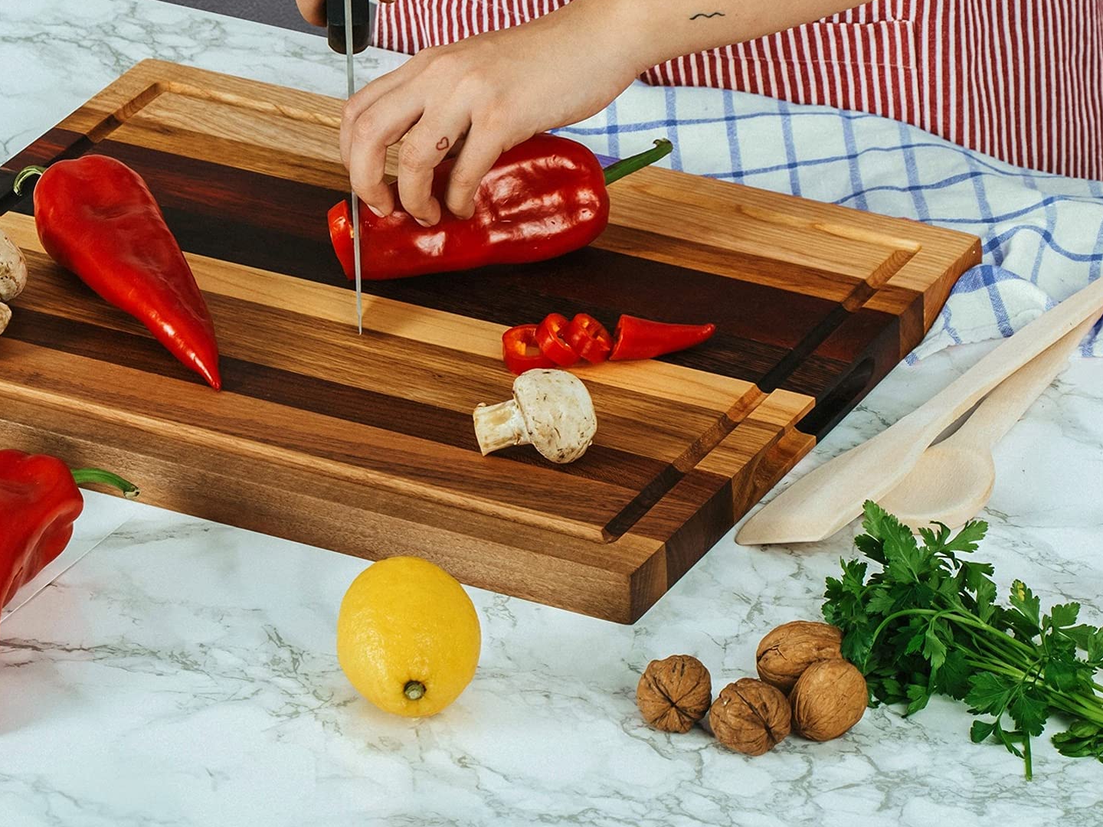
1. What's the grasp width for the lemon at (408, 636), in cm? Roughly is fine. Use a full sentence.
To grasp the lemon at (408, 636), the gripper must open about 6 centimetres.
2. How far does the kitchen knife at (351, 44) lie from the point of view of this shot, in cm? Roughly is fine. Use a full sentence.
The kitchen knife at (351, 44) appears at a camera distance of 163 centimetres.
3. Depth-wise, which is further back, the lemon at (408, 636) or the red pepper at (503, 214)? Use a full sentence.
Measured from the camera, the farther of the lemon at (408, 636) and the red pepper at (503, 214) is the red pepper.
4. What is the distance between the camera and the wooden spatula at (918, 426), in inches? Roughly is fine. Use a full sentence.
The wooden spatula at (918, 426) lies at roughly 57 inches from the camera.
